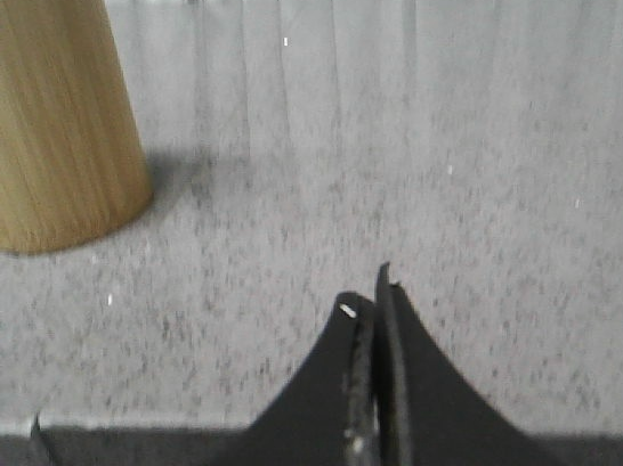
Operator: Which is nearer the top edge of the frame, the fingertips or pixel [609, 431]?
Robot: the fingertips
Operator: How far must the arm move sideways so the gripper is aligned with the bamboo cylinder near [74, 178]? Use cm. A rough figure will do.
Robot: left: 13
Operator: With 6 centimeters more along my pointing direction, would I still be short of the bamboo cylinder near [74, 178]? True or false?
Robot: true
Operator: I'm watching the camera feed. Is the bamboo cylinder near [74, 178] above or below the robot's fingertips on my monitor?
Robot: above
